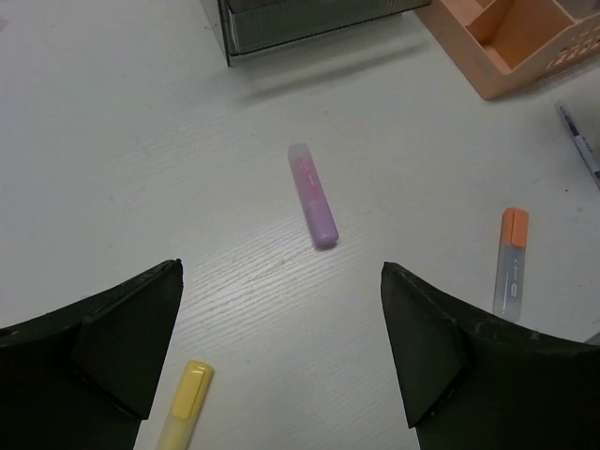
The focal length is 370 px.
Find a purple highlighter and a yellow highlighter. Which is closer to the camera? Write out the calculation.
Purple highlighter: at (320, 219), depth ≈ 36.4 cm
Yellow highlighter: at (197, 377), depth ≈ 31.1 cm
Comparison: 31.1 < 36.4
Closer to the camera: yellow highlighter
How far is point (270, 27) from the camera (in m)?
0.368
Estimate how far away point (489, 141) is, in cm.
42.6
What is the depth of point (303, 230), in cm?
37.7
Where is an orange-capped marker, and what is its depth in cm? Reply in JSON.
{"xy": [516, 219], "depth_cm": 37.3}
